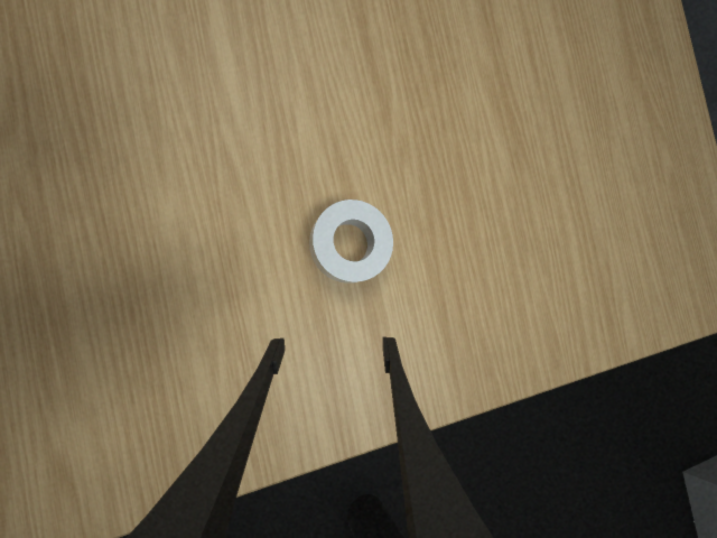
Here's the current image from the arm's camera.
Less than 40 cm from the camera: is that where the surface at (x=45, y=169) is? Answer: yes
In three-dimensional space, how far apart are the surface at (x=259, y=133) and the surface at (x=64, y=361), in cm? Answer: roughly 20.4 cm
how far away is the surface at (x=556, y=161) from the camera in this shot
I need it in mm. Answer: roughly 362 mm
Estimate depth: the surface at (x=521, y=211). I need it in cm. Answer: roughly 34.6 cm
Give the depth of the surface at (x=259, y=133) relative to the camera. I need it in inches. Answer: roughly 11.4 in
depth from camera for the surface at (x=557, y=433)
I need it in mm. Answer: roughly 1042 mm
